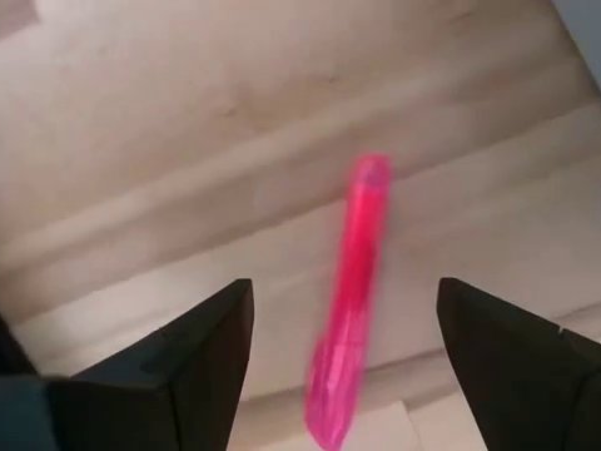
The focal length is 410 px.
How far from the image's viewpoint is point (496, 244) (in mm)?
114

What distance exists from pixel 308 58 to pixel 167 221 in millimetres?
59

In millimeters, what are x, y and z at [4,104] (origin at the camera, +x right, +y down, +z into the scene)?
(-78, -32, 109)

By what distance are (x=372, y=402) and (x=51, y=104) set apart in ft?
0.418

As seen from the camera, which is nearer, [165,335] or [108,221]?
[165,335]

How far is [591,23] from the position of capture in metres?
0.098

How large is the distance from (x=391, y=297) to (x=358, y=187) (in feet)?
0.114

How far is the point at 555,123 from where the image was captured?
0.346ft

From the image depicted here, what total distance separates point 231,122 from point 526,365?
8.7 centimetres

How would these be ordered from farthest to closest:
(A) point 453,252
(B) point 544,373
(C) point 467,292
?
(A) point 453,252 > (C) point 467,292 > (B) point 544,373

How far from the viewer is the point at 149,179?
113 millimetres

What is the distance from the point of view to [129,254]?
0.118 metres

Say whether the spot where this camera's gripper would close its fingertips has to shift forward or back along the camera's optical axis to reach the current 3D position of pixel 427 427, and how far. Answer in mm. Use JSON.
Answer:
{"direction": "forward", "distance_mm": 21}

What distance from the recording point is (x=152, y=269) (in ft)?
0.391

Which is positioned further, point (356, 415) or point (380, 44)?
point (356, 415)

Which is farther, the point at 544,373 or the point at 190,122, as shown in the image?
the point at 190,122

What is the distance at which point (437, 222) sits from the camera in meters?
0.113

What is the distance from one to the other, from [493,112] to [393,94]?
0.027m

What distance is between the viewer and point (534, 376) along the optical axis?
0.067 m

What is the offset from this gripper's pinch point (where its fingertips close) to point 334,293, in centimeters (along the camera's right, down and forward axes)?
(-0.3, 0.0, 1.0)

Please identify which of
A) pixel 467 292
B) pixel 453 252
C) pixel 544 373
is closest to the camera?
pixel 544 373

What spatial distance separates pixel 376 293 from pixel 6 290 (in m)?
0.110

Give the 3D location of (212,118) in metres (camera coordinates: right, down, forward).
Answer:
(-0.023, -0.028, 0.108)

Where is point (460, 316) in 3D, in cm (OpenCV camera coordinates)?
(3.7, 2.1, 9.2)

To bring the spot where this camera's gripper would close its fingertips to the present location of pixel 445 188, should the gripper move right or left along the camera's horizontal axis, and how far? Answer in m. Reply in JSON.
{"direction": "right", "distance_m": 0.026}

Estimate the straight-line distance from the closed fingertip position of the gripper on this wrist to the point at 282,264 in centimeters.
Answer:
2.2

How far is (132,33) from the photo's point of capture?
10.4 centimetres
